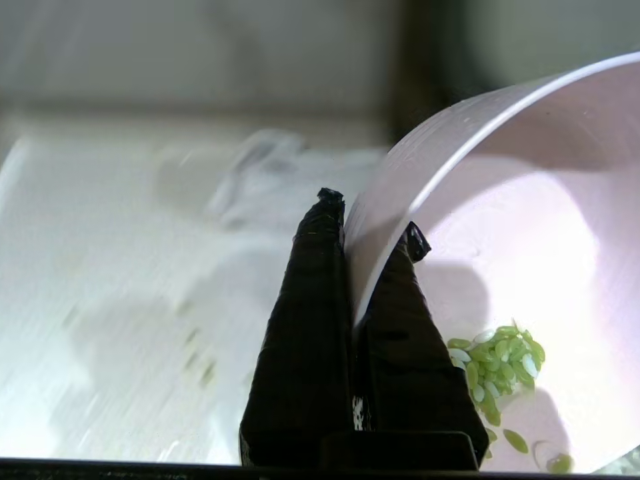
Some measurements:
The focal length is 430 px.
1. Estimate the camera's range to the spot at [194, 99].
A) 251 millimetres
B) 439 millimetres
B
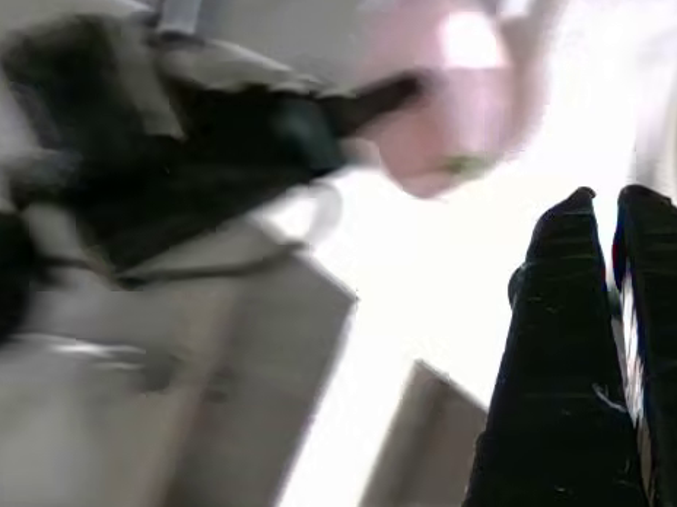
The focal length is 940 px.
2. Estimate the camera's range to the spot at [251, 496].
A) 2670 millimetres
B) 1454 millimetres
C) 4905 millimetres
B
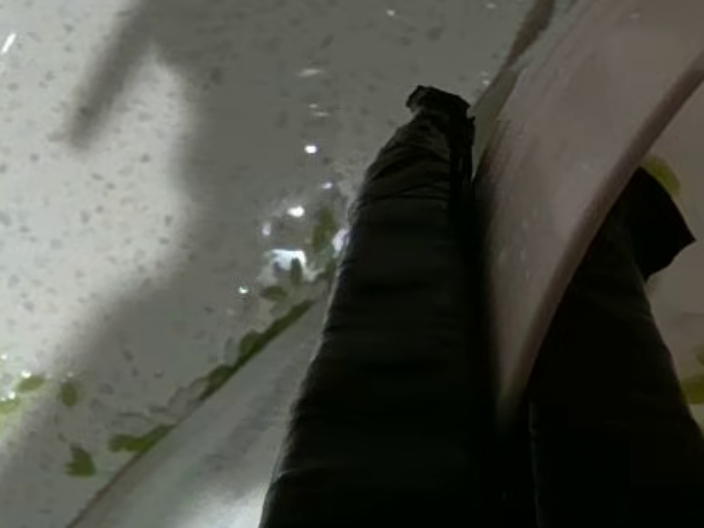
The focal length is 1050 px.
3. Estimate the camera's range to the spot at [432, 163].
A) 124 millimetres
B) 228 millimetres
A
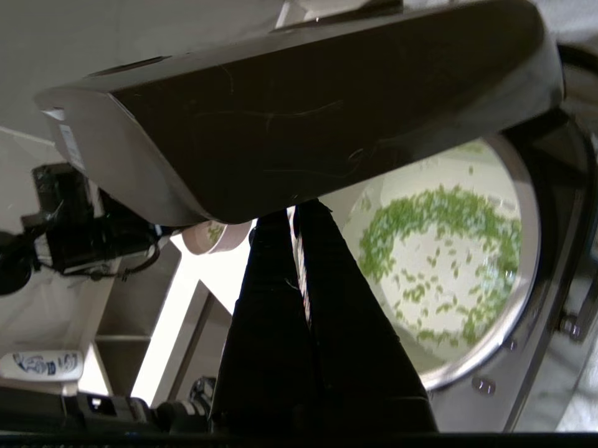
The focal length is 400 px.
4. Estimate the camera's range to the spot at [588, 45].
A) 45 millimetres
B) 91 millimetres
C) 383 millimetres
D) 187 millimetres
C
